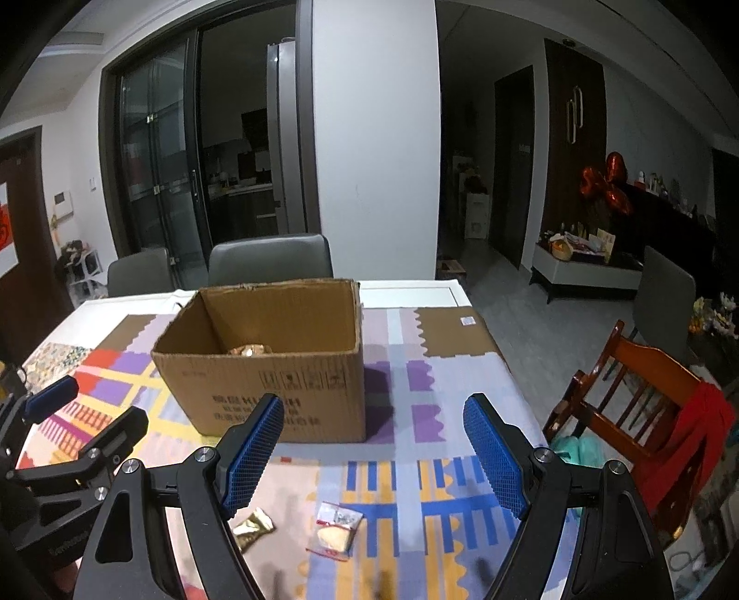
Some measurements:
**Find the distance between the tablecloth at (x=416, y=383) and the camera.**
About 40.6 centimeters

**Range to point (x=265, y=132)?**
About 275.9 centimeters

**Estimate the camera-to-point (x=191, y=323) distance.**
About 32.6 centimeters

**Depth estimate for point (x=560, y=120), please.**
About 148.8 centimeters

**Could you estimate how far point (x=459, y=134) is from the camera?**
About 316.2 centimeters

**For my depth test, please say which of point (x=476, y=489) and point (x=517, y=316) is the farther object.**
Point (x=517, y=316)

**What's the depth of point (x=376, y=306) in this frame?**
About 60.1 centimeters

